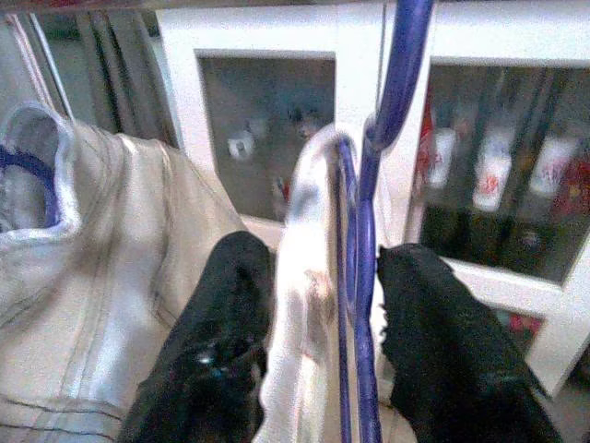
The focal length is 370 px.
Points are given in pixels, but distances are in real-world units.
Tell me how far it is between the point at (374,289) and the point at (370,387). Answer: roughly 3.1 centimeters
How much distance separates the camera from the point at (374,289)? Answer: roughly 11.7 centimeters
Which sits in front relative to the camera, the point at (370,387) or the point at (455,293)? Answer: the point at (455,293)
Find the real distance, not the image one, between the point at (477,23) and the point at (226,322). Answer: roughly 54.0 centimeters
